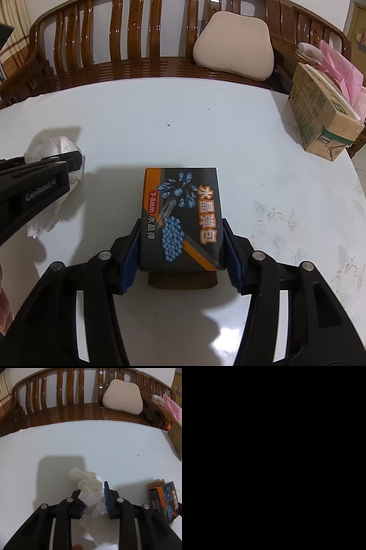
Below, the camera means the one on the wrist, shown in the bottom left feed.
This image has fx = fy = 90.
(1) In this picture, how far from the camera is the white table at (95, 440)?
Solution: About 19.0 cm.
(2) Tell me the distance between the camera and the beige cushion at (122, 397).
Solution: About 63.6 cm.
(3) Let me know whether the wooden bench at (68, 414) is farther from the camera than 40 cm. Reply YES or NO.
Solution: YES.
